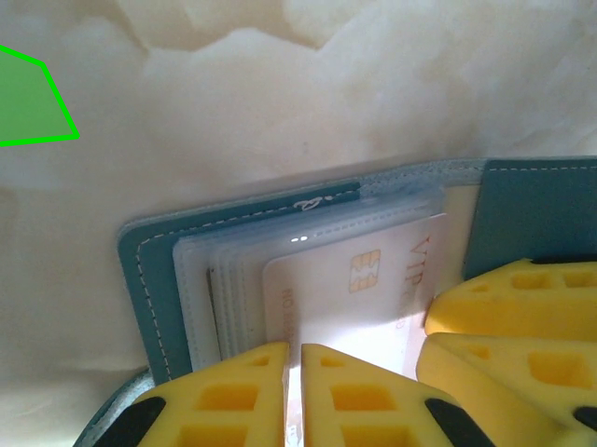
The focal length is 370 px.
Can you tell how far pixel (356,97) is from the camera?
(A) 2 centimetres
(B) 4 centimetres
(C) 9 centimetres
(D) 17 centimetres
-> (C) 9 centimetres
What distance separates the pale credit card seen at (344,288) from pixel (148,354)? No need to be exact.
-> 5 centimetres.
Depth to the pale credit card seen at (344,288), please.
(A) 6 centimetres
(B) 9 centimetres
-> (B) 9 centimetres
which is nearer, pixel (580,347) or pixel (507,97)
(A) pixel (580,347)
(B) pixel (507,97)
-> (A) pixel (580,347)
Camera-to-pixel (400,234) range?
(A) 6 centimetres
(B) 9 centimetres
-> (B) 9 centimetres
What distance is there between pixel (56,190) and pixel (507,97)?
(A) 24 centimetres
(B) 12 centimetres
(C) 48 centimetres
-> (B) 12 centimetres
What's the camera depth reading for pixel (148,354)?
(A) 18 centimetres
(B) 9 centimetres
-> (B) 9 centimetres
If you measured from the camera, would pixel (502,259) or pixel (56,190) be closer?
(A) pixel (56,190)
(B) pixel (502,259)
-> (A) pixel (56,190)
